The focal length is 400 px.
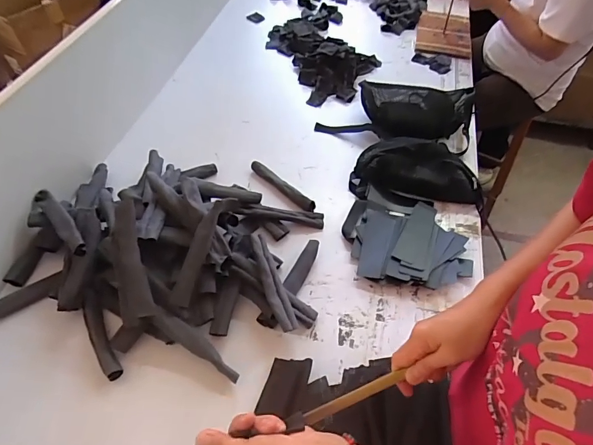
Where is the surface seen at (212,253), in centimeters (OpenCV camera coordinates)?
(-13.9, 5.2, 67.6)

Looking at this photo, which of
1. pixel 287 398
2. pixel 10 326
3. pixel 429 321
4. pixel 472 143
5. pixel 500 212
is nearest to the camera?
pixel 429 321

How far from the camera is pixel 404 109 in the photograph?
40.95 inches

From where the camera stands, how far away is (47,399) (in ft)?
2.159

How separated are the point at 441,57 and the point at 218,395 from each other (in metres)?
1.180

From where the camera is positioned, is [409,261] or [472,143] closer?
[409,261]

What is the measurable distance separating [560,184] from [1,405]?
2070 mm

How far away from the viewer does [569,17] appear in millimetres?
967

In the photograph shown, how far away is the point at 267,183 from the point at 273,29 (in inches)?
28.96

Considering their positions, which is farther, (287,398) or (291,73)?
(291,73)

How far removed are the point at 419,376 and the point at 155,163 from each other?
718mm

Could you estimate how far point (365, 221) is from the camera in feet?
2.768

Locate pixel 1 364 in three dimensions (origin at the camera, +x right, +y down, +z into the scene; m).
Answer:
(-0.481, 0.234, 0.691)

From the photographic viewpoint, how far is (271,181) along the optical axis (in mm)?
907

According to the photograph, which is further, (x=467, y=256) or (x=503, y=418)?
(x=467, y=256)

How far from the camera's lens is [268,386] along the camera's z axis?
638mm

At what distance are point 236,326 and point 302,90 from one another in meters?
0.730

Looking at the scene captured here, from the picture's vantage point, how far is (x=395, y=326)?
70.1 cm

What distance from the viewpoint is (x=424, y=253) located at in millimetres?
769

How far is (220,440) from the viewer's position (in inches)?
16.25

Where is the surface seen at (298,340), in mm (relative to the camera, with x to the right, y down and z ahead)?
(5, 206, 691)

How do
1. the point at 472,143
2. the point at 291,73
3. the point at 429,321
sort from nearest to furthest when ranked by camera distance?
the point at 429,321 → the point at 472,143 → the point at 291,73

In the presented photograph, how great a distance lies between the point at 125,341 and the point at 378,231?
0.507m
